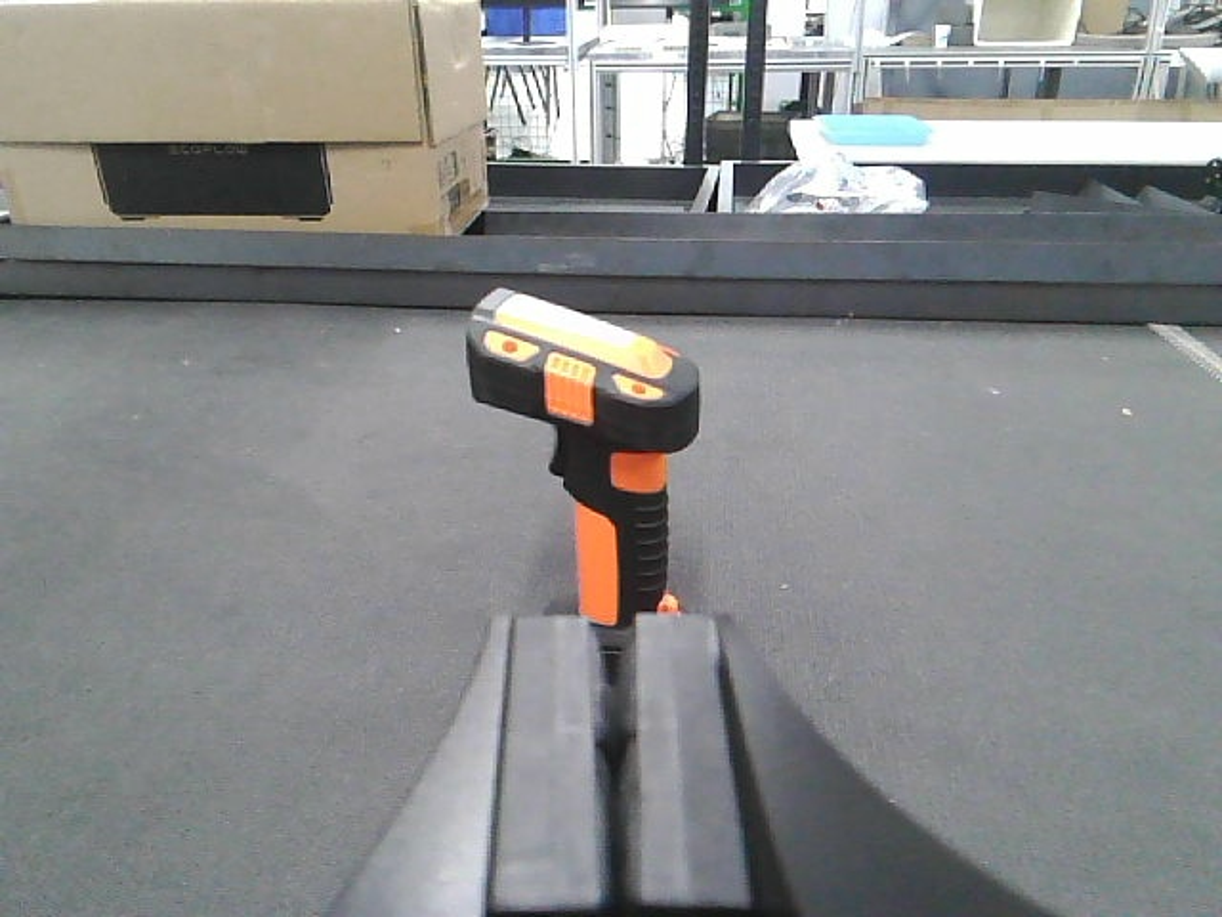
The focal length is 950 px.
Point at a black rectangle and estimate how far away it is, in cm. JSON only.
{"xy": [149, 180], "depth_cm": 99.0}
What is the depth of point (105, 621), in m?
0.514
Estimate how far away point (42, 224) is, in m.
1.016
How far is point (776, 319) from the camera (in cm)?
93.6
